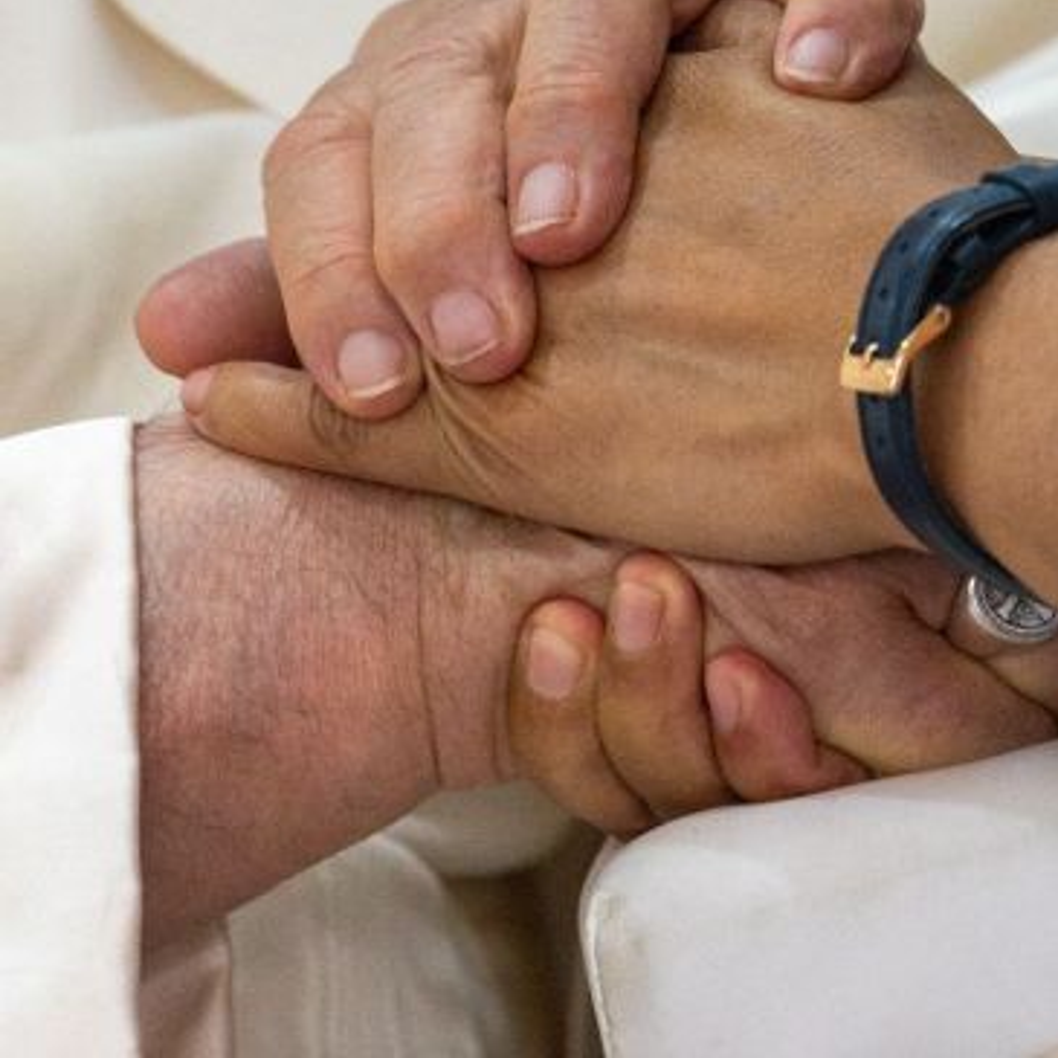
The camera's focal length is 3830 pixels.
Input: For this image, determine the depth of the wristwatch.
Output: 0.513 m
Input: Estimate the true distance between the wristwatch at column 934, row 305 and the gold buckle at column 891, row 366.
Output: 0.010 m
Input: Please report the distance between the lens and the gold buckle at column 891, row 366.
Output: 0.510 m
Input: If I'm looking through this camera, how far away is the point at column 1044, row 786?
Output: 0.538 m
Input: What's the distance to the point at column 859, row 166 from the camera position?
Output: 0.562 m
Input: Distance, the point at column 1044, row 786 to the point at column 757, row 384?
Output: 0.071 m
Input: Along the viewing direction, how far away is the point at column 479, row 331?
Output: 0.562 m
